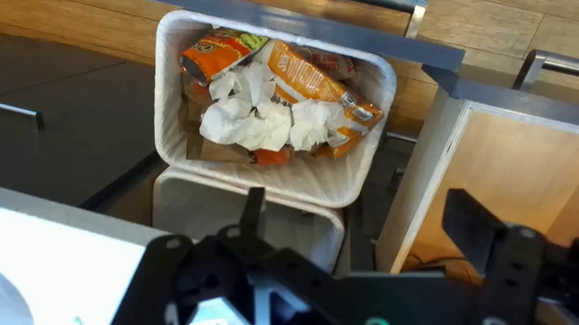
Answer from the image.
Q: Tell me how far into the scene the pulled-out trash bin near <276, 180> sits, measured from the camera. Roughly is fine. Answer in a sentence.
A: From the lens, the pulled-out trash bin near <276, 180> is about 62 cm away.
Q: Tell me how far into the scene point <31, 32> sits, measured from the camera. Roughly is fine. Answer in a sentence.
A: From the lens, point <31, 32> is about 132 cm away.
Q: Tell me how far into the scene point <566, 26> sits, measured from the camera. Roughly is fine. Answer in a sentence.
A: From the lens, point <566, 26> is about 103 cm away.
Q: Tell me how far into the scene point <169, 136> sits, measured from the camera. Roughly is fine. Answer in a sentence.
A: From the lens, point <169, 136> is about 61 cm away.
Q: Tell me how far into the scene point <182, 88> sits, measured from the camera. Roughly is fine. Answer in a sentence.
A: From the lens, point <182, 88> is about 60 cm away.
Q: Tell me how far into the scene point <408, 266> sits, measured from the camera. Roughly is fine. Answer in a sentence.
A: From the lens, point <408, 266> is about 54 cm away.
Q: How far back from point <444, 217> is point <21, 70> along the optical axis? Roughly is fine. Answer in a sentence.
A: How much farther point <21, 70> is than point <444, 217> from the camera: 77 cm.
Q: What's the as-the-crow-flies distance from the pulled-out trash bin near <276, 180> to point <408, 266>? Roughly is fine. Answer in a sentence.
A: The distance separating the pulled-out trash bin near <276, 180> and point <408, 266> is roughly 27 cm.
